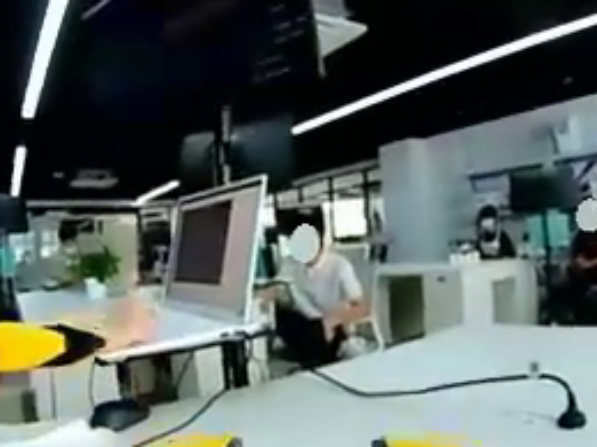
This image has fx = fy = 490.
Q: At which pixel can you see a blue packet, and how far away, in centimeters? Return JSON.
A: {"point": null, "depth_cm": null}
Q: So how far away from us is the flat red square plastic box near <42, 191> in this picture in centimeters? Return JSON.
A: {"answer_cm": null}
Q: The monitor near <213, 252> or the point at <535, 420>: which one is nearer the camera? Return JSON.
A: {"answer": "point at <535, 420>"}
